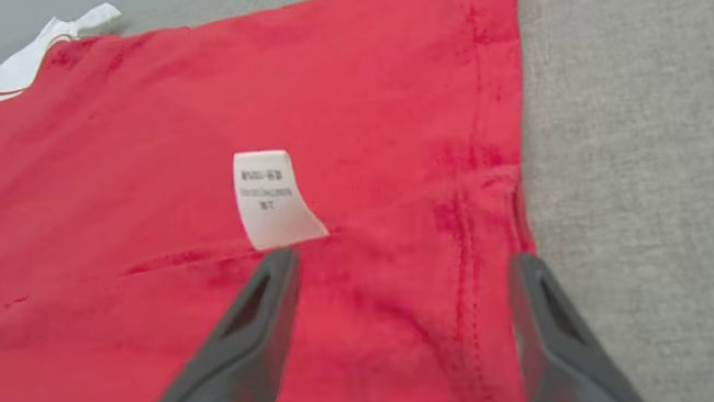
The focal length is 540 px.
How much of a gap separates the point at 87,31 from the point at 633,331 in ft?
1.25

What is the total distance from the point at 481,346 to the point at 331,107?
4.97 inches

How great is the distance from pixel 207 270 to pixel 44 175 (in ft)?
0.46

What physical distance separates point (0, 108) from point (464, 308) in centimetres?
33.7

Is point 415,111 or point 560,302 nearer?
point 560,302

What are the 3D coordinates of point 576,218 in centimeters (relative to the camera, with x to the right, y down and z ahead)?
(6.5, 0.5, 15.4)

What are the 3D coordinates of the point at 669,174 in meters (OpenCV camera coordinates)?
(0.092, -0.008, 0.151)

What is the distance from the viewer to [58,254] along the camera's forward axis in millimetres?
233

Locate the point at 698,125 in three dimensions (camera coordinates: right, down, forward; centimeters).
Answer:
(10.5, -2.4, 15.7)

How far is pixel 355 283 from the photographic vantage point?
0.16 meters

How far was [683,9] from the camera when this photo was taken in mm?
190

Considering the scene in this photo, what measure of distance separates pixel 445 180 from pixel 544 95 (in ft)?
0.17

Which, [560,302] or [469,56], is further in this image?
[469,56]

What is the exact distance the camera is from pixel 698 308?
0.414 ft

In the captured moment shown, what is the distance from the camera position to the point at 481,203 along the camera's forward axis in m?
0.16

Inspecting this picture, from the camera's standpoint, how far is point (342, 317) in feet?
0.52

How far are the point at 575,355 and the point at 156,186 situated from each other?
19.7cm

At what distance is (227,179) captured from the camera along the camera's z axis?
0.22 metres

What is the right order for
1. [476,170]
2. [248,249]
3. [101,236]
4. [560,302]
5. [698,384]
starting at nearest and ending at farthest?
[560,302] < [698,384] < [476,170] < [248,249] < [101,236]

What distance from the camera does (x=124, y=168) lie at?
25.0 cm

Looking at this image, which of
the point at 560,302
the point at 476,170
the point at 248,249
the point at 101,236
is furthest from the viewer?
the point at 101,236

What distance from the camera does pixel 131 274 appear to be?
0.677ft
